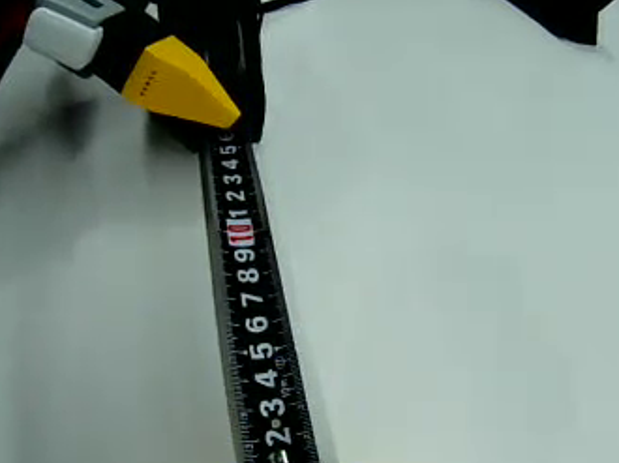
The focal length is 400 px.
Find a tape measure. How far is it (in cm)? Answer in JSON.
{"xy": [269, 402], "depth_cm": 11.7}
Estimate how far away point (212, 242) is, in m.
0.16
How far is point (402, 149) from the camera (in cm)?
18.9
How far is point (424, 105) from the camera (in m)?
0.20
